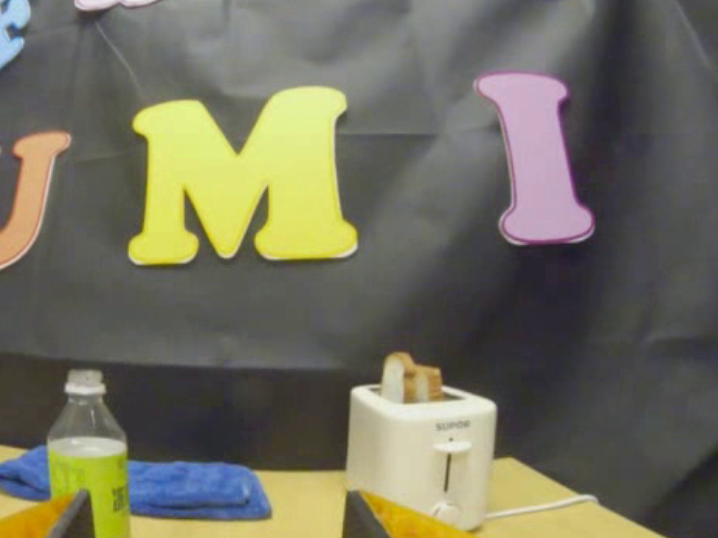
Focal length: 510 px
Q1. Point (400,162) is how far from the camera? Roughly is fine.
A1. About 731 millimeters.

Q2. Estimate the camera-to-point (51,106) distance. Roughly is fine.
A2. About 810 millimeters.

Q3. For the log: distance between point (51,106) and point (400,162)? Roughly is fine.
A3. About 694 millimeters.

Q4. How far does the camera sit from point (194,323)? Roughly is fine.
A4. About 685 millimeters.

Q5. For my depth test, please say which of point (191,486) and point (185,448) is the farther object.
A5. Point (185,448).

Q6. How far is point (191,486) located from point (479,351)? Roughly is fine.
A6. About 426 millimeters.

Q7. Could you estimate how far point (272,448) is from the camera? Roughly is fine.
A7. About 670 millimeters.

